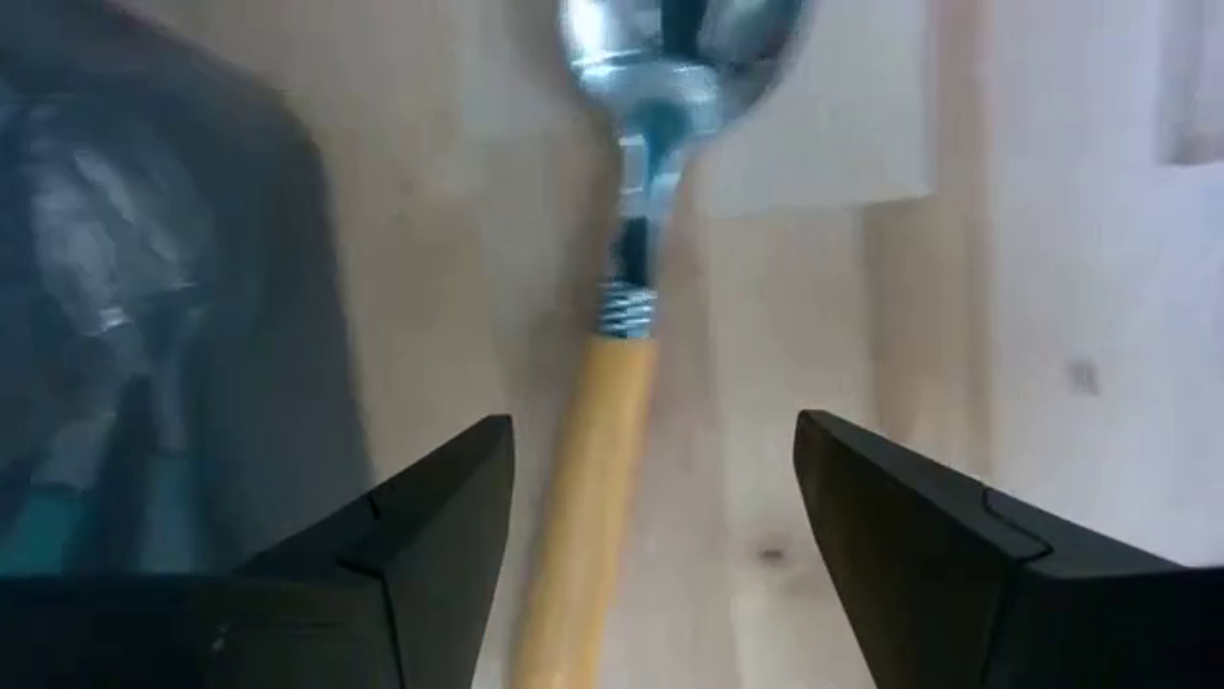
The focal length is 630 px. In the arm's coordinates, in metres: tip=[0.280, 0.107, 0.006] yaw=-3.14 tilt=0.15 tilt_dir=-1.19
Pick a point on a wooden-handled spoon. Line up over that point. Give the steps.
Wooden-handled spoon: at (611, 460)
Where the gripper would land: (666, 415)
Error right in the picture ≈ -0.010 m
Error up in the picture ≈ -0.005 m
Picture right, in the arm's axes = (cos(yaw), sin(yaw)) = (cos(-3.14), sin(-3.14)) = (-1.000, -0.002)
Picture up, in the arm's axes = (-sin(yaw), cos(yaw)) = (0.002, -1.000)
Move = error right × picture right + error up × picture up = -0.010 × (-1.000, -0.002) + (-0.005) × (0.002, -1.000) = (0.010, 0.005) m
New position = tip + move = (0.280, 0.107) + (0.010, 0.005) = (0.290, 0.112) m
Distance to move = √(0.010² + 0.005²) = 0.011 m
Lined up to begin with (within 0.02 m)? 0.011 < 0.02, so yes
